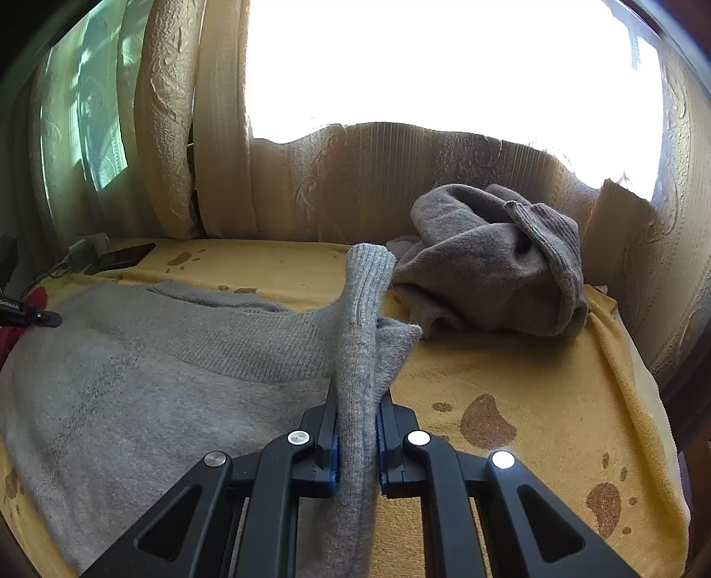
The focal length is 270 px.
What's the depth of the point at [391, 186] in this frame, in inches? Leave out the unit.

12

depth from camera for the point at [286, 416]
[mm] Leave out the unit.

145

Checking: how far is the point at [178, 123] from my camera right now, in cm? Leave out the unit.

22

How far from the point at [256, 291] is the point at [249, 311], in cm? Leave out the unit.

4

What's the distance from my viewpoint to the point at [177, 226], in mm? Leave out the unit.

347

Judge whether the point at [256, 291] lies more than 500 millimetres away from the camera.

No.

